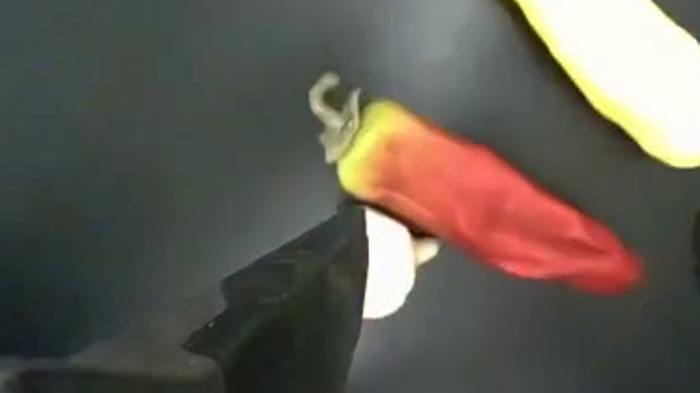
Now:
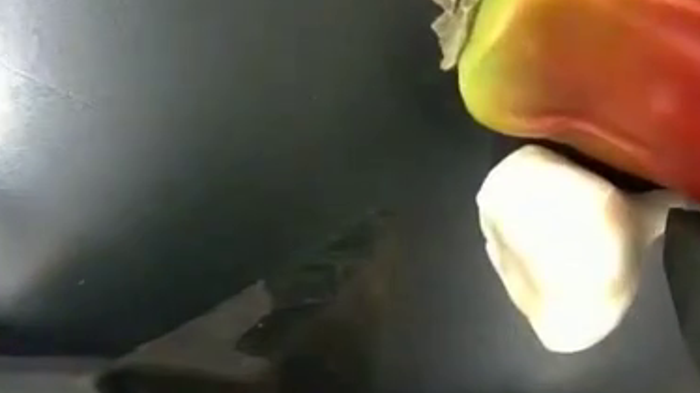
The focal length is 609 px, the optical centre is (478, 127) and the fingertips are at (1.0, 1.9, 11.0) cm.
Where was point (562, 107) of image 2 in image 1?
[389, 186]
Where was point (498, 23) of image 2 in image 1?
[367, 144]
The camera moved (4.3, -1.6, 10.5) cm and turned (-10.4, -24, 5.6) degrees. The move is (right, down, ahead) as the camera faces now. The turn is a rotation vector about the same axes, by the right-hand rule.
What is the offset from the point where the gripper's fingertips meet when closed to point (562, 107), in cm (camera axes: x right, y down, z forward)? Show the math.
Match in image 1: (389, 186)
Lens distortion: small
Corrected for the turn = (389, 186) rotated by (10.4, 24, -5.6) degrees = (650, 69)
Parallax in x = 650 − 562 = 88 px
Pixels from centre = 650 − 478 = 172 px
Depth = (focal length × move right − pixels from centre × move ahead) ÷ parallax = (609 × 4.3 − 172 × 10.5) ÷ 88 = (2618.7 − 1806) ÷ 88 = 812.7 ÷ 88 = 9.2 cm
Right of the camera = (x − centre x) × depth ÷ focal length = (562 − 478) × 9.2 ÷ 609 = 1.3 cm
Down from the camera = (y − centre y) × depth ÷ focal length = (107 − 127) × 9.2 ÷ 609 = -0.3 cm
From the fingertips = (right, down, depth) − fingertips = (1.3, -0.3, 9.2) − (1.0, 1.9, 11.0) = (0.3, -2.2, -1.8) cm
Would the fingertips close on that exact spot? no
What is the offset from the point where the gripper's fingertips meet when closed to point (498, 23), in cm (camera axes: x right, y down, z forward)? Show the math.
Match in image 1: (367, 144)
Lens distortion: small
Corrected for the turn = (367, 144) rotated by (10.4, 24, -5.6) degrees = (623, 29)
Parallax in x = 623 − 498 = 125 px
Pixels from centre = 623 − 478 = 145 px
Depth = (focal length × move right − pixels from centre × move ahead) ÷ parallax = (609 × 4.3 − 145 × 10.5) ÷ 125 = (2618.7 − 1522.5) ÷ 125 = 1096.2 ÷ 125 = 8.8 cm
Right of the camera = (x − centre x) × depth ÷ focal length = (498 − 478) × 8.8 ÷ 609 = 0.3 cm
Down from the camera = (y − centre y) × depth ÷ focal length = (23 − 127) × 8.8 ÷ 609 = -1.5 cm
From the fingertips = (right, down, depth) − fingertips = (0.3, -1.5, 8.8) − (1.0, 1.9, 11.0) = (-0.7, -3.4, -2.2) cm
Would the fingertips close on that exact spot? no
